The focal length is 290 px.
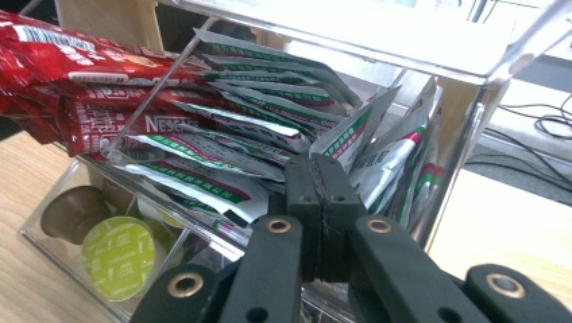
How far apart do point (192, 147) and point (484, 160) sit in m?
1.698

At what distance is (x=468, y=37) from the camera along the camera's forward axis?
0.405ft

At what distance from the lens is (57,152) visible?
0.414m

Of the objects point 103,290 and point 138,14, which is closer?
point 103,290

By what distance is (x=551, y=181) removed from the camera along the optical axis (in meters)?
1.378

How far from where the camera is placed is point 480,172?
1.409 meters

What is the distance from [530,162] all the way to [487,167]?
243mm

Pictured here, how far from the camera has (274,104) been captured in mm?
148

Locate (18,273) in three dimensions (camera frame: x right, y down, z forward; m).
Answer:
(-0.265, 0.112, 0.290)

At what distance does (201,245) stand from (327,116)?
0.488ft

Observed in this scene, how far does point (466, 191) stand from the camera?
400 millimetres

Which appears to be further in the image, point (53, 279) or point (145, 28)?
point (53, 279)

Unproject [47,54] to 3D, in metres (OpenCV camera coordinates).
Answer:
(-0.087, -0.039, 0.106)

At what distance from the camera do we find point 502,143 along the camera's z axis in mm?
1564

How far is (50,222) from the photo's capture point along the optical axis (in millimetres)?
239

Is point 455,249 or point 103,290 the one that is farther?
point 455,249

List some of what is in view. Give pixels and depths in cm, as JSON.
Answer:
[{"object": "brown capsule", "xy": [72, 207], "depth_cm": 24.4}, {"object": "sachets", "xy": [256, 127], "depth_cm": 12.8}]

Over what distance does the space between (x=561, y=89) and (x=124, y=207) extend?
1912 millimetres
